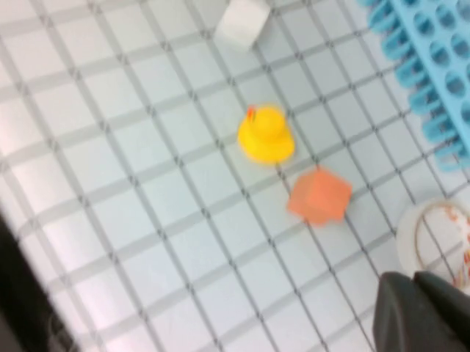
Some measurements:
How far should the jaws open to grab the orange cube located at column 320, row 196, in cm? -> 4.7 cm
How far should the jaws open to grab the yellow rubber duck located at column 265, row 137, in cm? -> 4.2 cm
